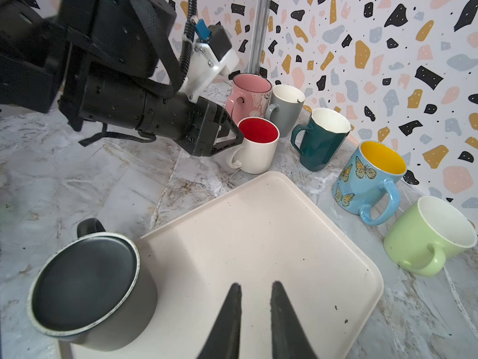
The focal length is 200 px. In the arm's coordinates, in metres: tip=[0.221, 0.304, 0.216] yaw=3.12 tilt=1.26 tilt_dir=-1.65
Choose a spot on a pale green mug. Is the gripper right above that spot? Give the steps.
Pale green mug: at (431, 233)
Going straight down, the gripper lands at: (226, 354)
Error right in the image ~ 0.270 m
Error up in the image ~ 0.115 m
Image right, in the arm's axes = (cos(yaw), sin(yaw)) = (cos(3.12), sin(3.12)) = (-1.000, 0.022)
Image up, in the arm's axes = (-sin(yaw), cos(yaw)) = (-0.022, -1.000)
Move = error right * image right + error up * image up = 0.270 * (-1.000, 0.022) + 0.115 * (-0.022, -1.000) = (-0.273, -0.109) m
Target = tip + move = (0.221, 0.304) + (-0.273, -0.109) = (-0.052, 0.195) m
Length of the move = sqrt((-0.273)**2 + (-0.109)**2) = 0.294 m
Lined up (within 0.02 m)? 0.294 >= 0.02, so no
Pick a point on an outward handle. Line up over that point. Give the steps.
Outward handle: at (301, 127)
Going straight down, the gripper lands at: (226, 354)
Error right in the image ~ 0.110 m
Error up in the image ~ 0.313 m
Image right, in the arm's axes = (cos(yaw), sin(yaw)) = (cos(3.12), sin(3.12)) = (-1.000, 0.022)
Image up, in the arm's axes = (-sin(yaw), cos(yaw)) = (-0.022, -1.000)
Move = error right * image right + error up * image up = 0.110 * (-1.000, 0.022) + 0.313 * (-0.022, -1.000) = (-0.117, -0.311) m
Target = tip + move = (0.221, 0.304) + (-0.117, -0.311) = (0.104, -0.007) m
Length of the move = sqrt((-0.117)**2 + (-0.311)**2) = 0.332 m
Lined up to begin with (within 0.02 m)? 0.332 >= 0.02, so no
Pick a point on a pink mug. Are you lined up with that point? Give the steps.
Pink mug: at (248, 101)
Going straight down, the gripper lands at: (226, 354)
Error right in the image ~ 0.002 m
Error up in the image ~ 0.376 m
Image right, in the arm's axes = (cos(yaw), sin(yaw)) = (cos(3.12), sin(3.12)) = (-1.000, 0.022)
Image up, in the arm's axes = (-sin(yaw), cos(yaw)) = (-0.022, -1.000)
Move = error right * image right + error up * image up = 0.002 * (-1.000, 0.022) + 0.376 * (-0.022, -1.000) = (-0.010, -0.376) m
Target = tip + move = (0.221, 0.304) + (-0.010, -0.376) = (0.211, -0.072) m
Length of the move = sqrt((-0.010)**2 + (-0.376)**2) = 0.376 m
Lined up (within 0.02 m)? 0.376 >= 0.02, so no
